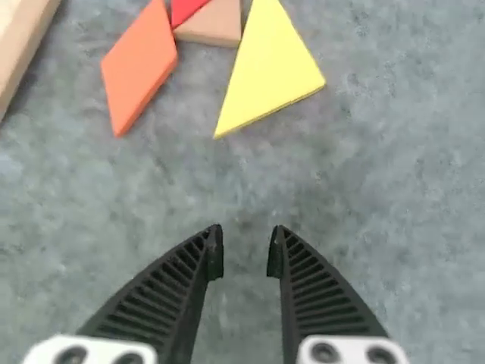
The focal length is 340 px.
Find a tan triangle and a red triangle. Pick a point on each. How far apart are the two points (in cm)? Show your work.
Tan triangle: pixel (214, 26), depth ≈ 17.4 cm
Red triangle: pixel (179, 11), depth ≈ 16.9 cm
Offset in the image plane ≈ 1.8 cm
Depth offset = 17.4 - 16.9 = 0.5 cm
Straight-line distance = √(offset in the image plane² + depth offset²) = √(1.8² + 0.5²) = 1.9 cm
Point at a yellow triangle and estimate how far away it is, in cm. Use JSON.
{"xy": [276, 72], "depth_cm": 18.0}
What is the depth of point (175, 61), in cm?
15.8
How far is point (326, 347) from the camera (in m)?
0.07
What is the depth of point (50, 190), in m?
0.15
